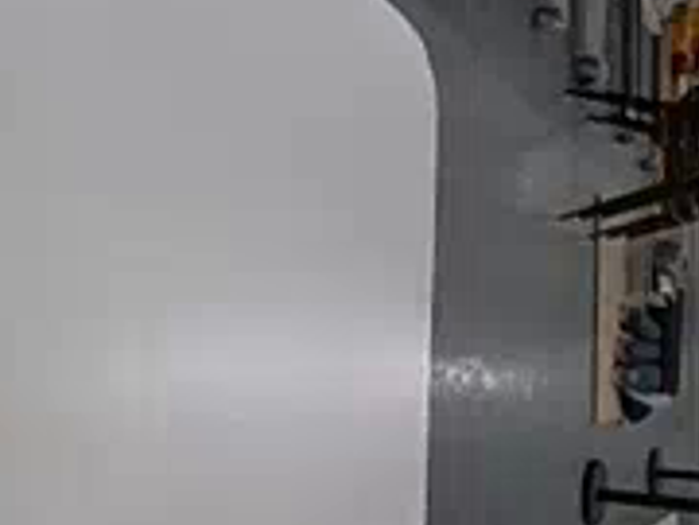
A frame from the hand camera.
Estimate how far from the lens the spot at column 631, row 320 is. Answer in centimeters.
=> 464.3 centimeters.
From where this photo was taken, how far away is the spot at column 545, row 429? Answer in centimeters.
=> I'd say 364.1 centimeters.
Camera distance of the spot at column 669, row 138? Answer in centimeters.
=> The camera is 358.7 centimeters from the spot at column 669, row 138.
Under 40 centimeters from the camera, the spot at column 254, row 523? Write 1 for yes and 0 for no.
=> 1
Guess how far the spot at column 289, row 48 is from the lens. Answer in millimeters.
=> Close to 326 millimeters.
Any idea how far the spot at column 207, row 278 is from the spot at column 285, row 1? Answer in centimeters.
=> It comes to 11.6 centimeters.
